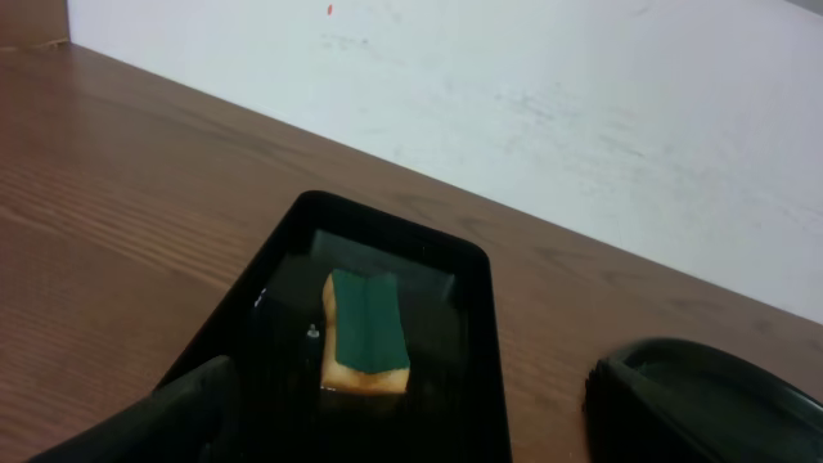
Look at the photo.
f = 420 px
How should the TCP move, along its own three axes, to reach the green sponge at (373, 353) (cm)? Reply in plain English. The fingertips will meet the green sponge at (373, 353) after a gripper-frame move of 2.6 cm left, 12.2 cm down and 14.3 cm forward.
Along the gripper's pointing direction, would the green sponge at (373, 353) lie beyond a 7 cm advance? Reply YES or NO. YES
